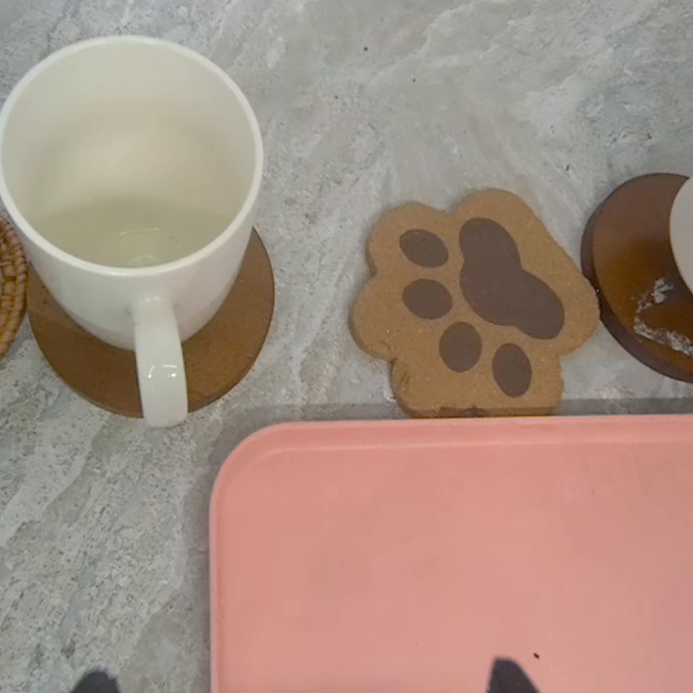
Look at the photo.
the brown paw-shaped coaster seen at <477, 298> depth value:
32 cm.
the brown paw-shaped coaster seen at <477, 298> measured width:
12 cm.
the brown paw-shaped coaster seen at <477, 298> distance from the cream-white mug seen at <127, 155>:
17 cm.
